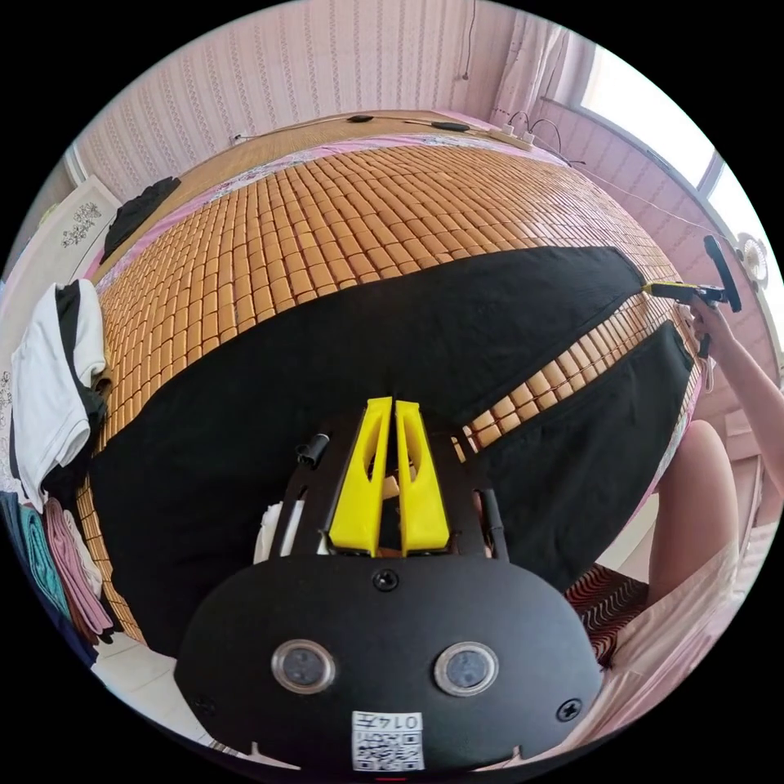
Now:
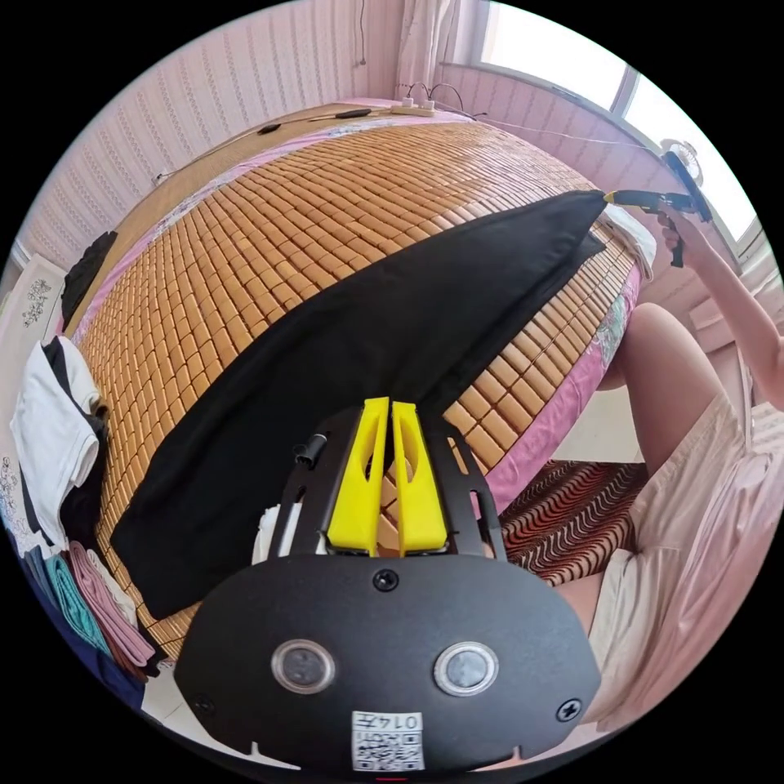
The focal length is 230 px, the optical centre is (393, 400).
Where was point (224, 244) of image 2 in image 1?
[284, 233]
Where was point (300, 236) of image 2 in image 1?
[377, 251]
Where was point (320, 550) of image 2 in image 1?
on the gripper
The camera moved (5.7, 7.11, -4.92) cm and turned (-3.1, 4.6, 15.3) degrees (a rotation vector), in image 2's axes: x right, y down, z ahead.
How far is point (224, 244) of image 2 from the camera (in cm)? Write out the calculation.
Match in image 1: (284, 233)
Lens distortion: too large to triangulate
Estimated depth ≈ 29.0 cm
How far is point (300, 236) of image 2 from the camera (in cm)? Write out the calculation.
Match in image 1: (377, 251)
Lens distortion: too large to triangulate
Estimated depth ≈ 29.1 cm
